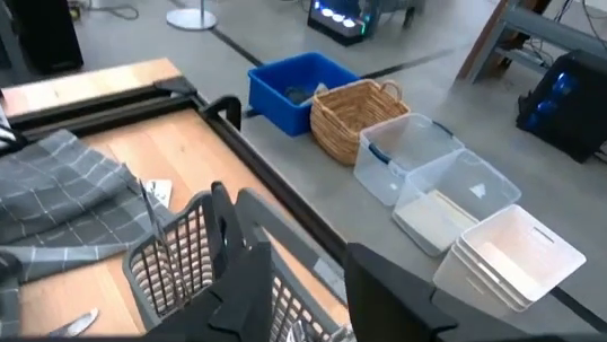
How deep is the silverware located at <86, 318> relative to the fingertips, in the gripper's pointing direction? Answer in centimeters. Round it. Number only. 22
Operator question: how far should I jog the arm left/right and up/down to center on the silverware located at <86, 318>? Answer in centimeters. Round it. 21 left / 20 down
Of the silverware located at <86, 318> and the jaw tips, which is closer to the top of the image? the jaw tips
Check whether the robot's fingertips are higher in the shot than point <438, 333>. yes
